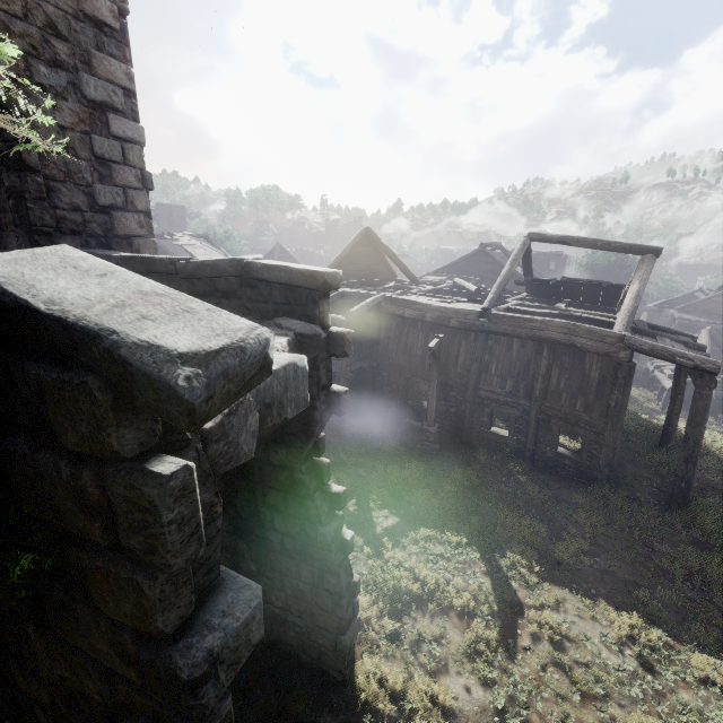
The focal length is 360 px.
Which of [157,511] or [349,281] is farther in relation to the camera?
[349,281]

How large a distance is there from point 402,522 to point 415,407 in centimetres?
855

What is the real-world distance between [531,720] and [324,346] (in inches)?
290

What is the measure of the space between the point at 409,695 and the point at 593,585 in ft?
18.0

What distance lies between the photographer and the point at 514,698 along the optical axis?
6.52m

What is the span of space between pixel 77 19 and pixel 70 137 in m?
1.82

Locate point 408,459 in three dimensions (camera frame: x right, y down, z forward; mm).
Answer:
(1812, 3776, 13969)

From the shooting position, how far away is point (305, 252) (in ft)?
218

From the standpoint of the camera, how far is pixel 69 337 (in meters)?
1.27

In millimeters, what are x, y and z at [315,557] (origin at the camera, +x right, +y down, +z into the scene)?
(-722, 3094, 5707)

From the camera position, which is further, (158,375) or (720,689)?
(720,689)

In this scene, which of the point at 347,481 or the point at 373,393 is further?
the point at 373,393

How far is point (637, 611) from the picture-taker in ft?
26.9

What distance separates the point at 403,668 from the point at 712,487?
13.3m

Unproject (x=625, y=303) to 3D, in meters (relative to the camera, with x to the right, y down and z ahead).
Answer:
(9.33, -2.06, 12.78)

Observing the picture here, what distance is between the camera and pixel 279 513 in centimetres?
578

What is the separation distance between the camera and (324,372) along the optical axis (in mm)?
4945

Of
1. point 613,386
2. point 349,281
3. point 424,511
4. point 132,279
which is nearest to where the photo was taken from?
point 132,279

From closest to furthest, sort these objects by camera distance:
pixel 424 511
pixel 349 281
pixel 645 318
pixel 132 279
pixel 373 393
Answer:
pixel 132 279 < pixel 424 511 < pixel 373 393 < pixel 349 281 < pixel 645 318

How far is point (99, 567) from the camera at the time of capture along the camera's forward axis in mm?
1615

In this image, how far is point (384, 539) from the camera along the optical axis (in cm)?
974

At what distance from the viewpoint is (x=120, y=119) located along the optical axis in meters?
6.52

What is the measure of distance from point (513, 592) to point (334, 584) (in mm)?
5292
